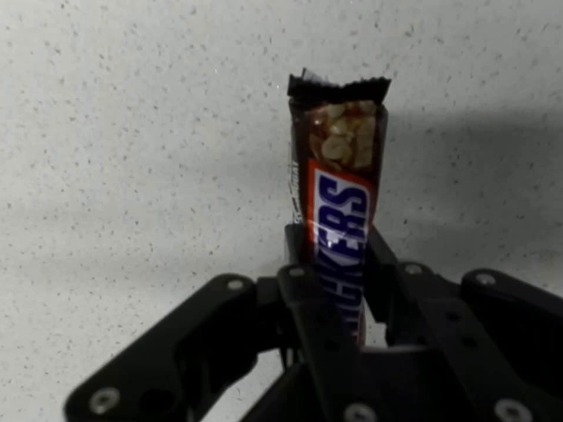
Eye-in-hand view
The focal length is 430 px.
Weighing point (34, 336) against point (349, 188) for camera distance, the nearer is point (349, 188).
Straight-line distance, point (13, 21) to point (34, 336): nine inches.
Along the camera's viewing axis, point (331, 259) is six inches out.
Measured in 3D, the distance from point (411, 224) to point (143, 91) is seven inches.
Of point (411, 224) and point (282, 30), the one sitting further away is point (411, 224).
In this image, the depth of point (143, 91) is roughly nine inches.
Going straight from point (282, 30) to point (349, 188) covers five inches.
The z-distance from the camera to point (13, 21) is nine inches.
